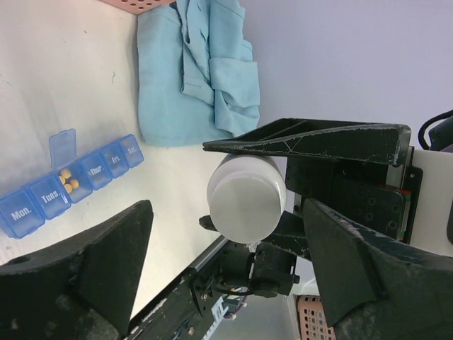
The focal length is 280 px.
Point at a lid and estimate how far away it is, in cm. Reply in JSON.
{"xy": [61, 143], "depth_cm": 25.9}
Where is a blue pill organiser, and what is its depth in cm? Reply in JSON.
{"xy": [46, 197], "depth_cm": 25.8}
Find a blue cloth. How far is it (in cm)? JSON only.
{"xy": [199, 95], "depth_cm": 51.2}
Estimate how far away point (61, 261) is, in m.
0.073
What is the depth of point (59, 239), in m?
0.284
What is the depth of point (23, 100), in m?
0.270
